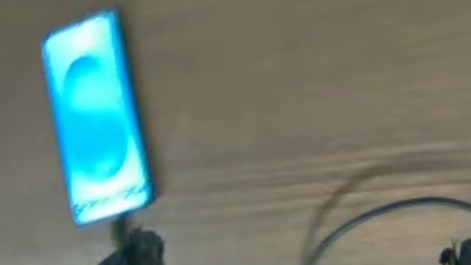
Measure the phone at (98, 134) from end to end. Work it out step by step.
True size ≈ 15.4 cm
Edges: (76, 23), (115, 213)
Size in the image = √((115 − 76)² + (213 − 23)²) = 194 px
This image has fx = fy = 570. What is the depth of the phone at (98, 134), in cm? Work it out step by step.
Depth = focal length × true size ÷ size in the image = 570 × 15.4 ÷ 194 = 45.2 cm
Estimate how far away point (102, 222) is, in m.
0.44
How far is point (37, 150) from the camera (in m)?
0.47
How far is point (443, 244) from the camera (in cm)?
36.0
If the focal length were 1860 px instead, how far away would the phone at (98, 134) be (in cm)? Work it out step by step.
Depth = focal length × true size ÷ size in the image = 1860 × 15.4 ÷ 194 = 147.6 cm
